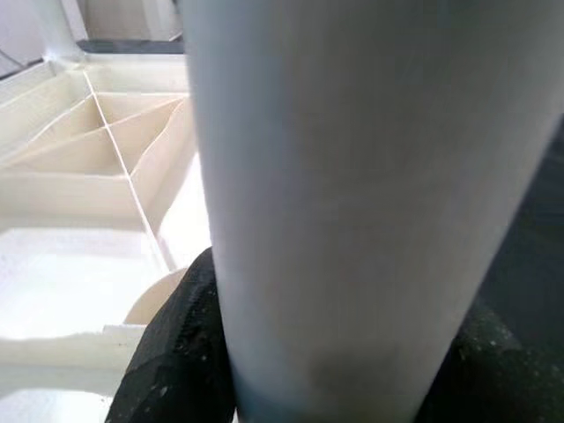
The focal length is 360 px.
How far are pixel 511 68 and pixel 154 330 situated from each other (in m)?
0.063

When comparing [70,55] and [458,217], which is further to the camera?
[70,55]

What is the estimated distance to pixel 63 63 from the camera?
0.406m

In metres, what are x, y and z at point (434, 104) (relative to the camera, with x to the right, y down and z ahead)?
(0.017, -0.011, 0.038)

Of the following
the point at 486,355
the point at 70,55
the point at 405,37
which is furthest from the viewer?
the point at 70,55

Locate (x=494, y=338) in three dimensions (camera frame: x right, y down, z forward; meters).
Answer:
(0.035, 0.021, 0.058)

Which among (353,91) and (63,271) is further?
(63,271)

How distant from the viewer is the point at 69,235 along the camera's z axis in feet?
0.714

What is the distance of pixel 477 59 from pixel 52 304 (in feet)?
0.670

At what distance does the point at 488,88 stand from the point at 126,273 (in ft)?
0.641

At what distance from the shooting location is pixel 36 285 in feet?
0.615

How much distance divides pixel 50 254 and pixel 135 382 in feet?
0.613

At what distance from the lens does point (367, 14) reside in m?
0.035

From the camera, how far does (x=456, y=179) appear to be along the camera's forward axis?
4.3cm

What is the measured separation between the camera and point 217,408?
6.1 cm

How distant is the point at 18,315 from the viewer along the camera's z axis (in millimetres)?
170

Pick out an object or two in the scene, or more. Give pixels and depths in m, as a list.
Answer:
- leg (352, 203): 0.044 m

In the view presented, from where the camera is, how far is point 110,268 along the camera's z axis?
0.197 m
